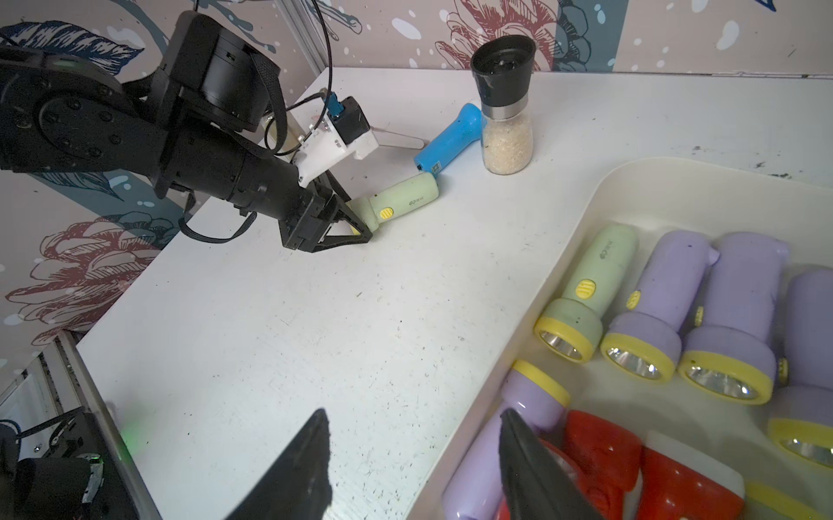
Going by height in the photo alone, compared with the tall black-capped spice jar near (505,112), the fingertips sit lower.
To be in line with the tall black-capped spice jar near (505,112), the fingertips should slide 3.7 inches to the right.
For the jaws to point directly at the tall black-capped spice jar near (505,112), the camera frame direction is up.
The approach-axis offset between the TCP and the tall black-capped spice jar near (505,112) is 11.1 inches.
